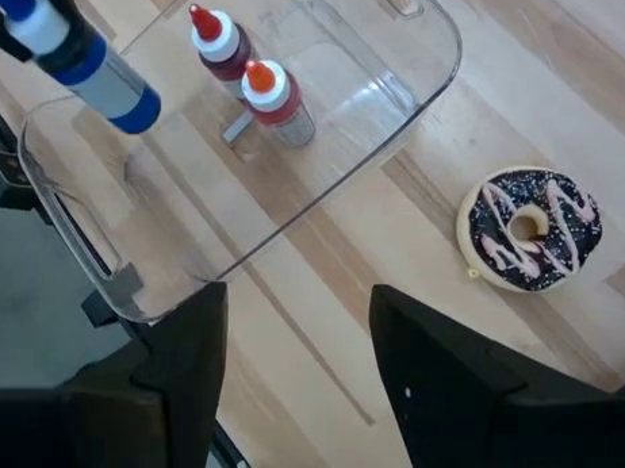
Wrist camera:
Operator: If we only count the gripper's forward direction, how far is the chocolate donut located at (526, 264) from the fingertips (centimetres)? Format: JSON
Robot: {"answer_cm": 15.9}
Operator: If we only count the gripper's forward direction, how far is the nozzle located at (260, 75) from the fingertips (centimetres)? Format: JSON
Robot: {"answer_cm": 17.0}
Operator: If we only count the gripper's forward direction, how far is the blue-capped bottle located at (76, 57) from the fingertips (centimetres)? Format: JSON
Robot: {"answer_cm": 13.9}
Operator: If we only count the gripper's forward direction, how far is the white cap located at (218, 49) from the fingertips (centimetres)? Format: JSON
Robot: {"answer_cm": 19.8}
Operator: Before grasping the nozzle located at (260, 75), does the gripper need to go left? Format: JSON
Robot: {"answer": true}
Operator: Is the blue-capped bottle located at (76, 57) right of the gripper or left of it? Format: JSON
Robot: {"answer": "left"}
